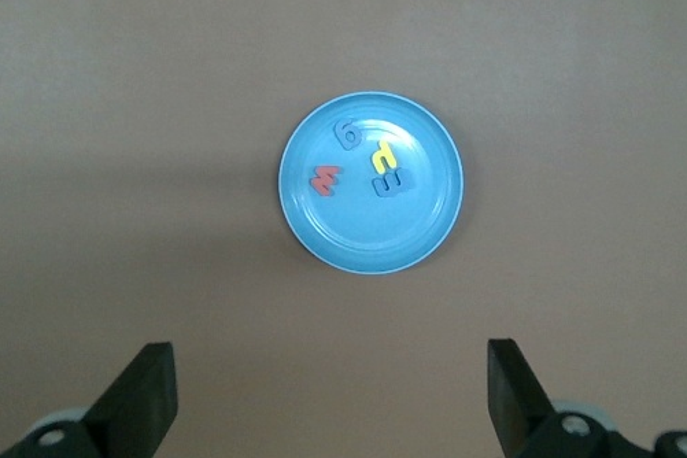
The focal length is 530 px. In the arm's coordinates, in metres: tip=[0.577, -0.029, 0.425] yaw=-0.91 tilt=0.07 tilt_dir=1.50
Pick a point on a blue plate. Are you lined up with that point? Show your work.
Blue plate: at (372, 166)
Where the gripper would land: (373, 181)
Offset right in the picture ≈ -0.001 m
Offset up in the picture ≈ 0.016 m
Picture right, in the arm's axes = (cos(yaw), sin(yaw)) = (cos(-0.91), sin(-0.91)) = (0.614, -0.790)
Picture up, in the arm's axes = (-sin(yaw), cos(yaw)) = (0.790, 0.614)
Move = offset right × picture right + offset up × picture up = -0.001 × (0.614, -0.790) + 0.016 × (0.790, 0.614) = (0.012, 0.011) m
Goal = tip + move = (0.577, -0.029) + (0.012, 0.011) = (0.589, -0.018) m
Length of the move = √(0.012² + 0.011²) = 0.016 m
Lined up (within 0.02 m)? 0.016 < 0.02, so yes
